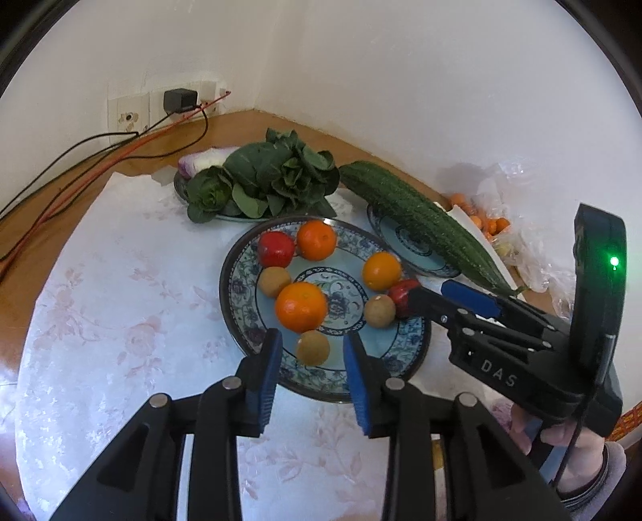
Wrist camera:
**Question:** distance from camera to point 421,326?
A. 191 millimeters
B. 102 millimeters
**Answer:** A

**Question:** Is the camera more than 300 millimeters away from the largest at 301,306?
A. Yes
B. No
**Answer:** B

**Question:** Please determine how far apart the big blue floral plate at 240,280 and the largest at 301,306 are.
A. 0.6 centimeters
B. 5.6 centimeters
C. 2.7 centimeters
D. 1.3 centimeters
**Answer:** B

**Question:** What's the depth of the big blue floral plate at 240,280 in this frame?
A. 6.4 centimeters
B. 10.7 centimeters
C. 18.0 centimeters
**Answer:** C

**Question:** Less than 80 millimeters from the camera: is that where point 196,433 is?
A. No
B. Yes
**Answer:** B

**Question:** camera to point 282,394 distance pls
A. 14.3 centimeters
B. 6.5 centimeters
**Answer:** A

